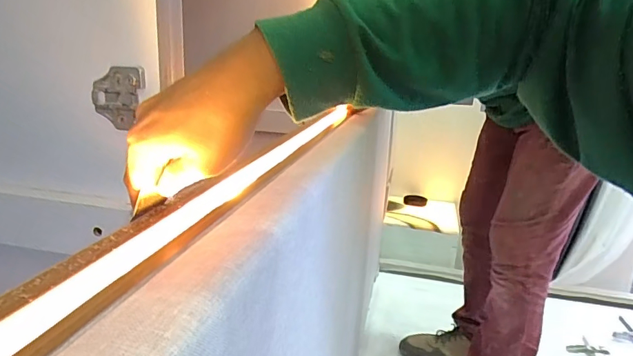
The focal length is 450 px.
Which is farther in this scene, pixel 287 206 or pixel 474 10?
pixel 287 206

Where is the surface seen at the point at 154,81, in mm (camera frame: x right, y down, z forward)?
(-138, -82, 380)

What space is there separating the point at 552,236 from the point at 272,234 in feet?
2.665

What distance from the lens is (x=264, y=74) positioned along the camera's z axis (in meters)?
0.279

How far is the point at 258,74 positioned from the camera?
0.278 m

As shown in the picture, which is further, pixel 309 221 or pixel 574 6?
pixel 309 221

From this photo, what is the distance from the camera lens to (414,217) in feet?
6.333

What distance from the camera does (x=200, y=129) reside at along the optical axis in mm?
297

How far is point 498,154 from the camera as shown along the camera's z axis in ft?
3.657

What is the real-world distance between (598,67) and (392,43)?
13.1cm

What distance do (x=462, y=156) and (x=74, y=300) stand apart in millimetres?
1663

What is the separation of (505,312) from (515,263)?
0.109m

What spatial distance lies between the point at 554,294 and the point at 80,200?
5.707ft

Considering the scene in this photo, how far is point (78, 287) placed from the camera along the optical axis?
0.265 meters

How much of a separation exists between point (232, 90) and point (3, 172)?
0.985 ft

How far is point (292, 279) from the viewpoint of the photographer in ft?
1.392

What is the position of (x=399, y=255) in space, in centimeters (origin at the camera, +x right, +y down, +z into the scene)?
(34.4, 32.1, 185.3)

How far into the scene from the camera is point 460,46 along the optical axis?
30.6 centimetres

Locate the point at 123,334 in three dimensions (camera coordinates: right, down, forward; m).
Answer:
(-0.097, 0.079, 0.224)

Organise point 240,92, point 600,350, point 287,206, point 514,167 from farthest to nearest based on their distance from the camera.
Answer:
point 600,350 > point 514,167 > point 287,206 > point 240,92

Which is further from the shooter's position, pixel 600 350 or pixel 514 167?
pixel 600 350

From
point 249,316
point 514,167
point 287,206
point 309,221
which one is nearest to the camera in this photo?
point 249,316

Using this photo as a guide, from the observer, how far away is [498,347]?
1.036 m
